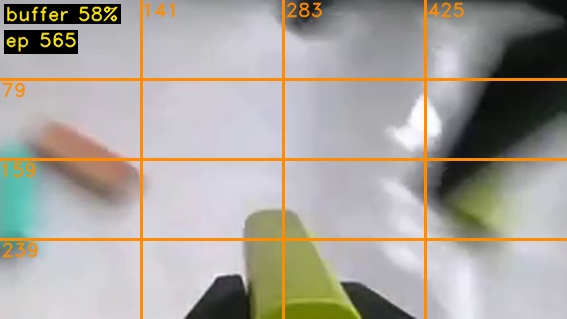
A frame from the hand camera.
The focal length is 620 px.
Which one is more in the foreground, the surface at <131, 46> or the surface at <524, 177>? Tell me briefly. The surface at <524, 177>, by the look of it.
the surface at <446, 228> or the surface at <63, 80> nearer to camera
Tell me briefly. The surface at <446, 228>, by the look of it.
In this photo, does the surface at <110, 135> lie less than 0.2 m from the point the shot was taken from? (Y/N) N
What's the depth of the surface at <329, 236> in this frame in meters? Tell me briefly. About 0.363 m.
